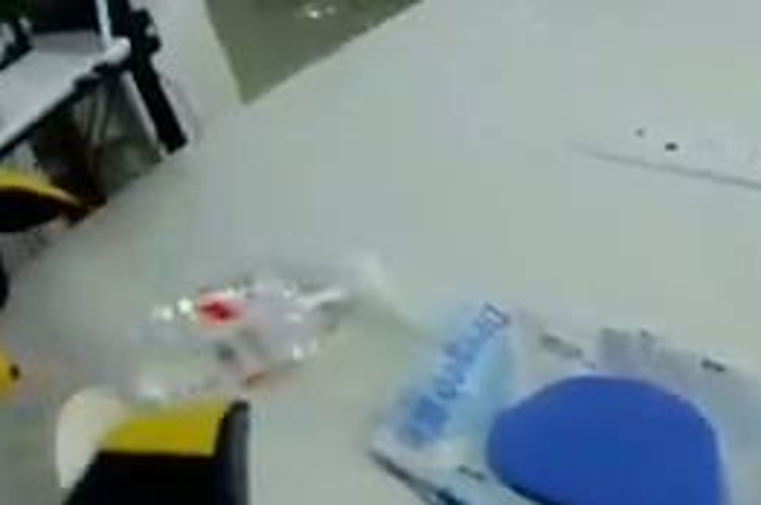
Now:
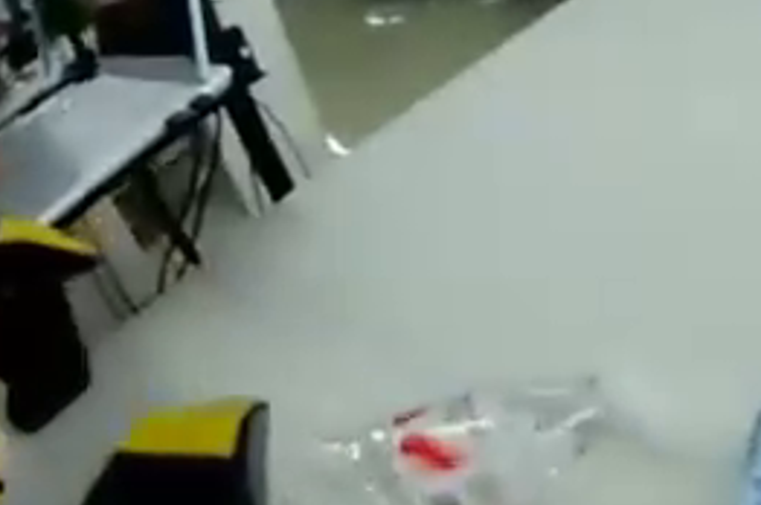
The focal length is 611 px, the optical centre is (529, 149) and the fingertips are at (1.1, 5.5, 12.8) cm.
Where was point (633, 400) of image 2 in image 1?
[382, 290]
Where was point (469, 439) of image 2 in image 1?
[244, 301]
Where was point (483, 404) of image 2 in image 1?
[260, 276]
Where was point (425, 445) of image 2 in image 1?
[217, 305]
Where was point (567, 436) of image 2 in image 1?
[317, 311]
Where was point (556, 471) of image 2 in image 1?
[313, 341]
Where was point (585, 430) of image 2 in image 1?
[335, 310]
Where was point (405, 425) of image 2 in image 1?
[207, 293]
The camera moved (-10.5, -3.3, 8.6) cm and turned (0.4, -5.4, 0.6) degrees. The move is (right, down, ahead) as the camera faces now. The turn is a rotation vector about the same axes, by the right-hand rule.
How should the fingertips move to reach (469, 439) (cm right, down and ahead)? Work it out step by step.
Match in image 1: (244, 301)
Lens distortion: too large to triangulate
Estimated depth ≈ 23.5 cm
Right of the camera ≈ -2.5 cm
Down from the camera ≈ 12.2 cm
Offset = (right, down, depth) - fingertips = (-2.5, 12.2, 23.5) - (1.1, 5.5, 12.8) = (-3.6, 6.7, 10.7) cm
Between the fingers? no
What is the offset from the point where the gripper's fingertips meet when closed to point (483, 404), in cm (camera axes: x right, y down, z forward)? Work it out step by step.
Match in image 1: (260, 276)
Lens distortion: too large to triangulate
Estimated depth ≈ 24.8 cm
Right of the camera ≈ -2.0 cm
Down from the camera ≈ 11.1 cm
Offset = (right, down, depth) - fingertips = (-2.0, 11.1, 24.8) - (1.1, 5.5, 12.8) = (-3.1, 5.6, 12.0) cm
Between the fingers? no
